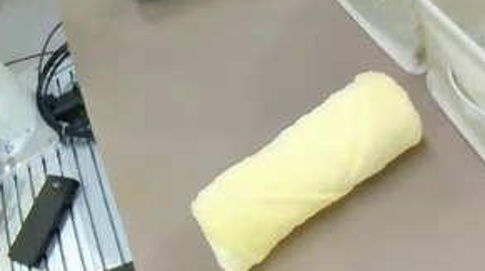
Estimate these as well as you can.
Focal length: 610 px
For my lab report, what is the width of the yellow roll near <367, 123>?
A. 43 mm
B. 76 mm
B.
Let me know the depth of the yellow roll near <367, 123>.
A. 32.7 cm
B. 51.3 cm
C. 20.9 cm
B.
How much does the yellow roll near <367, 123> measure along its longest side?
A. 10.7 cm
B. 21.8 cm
B.
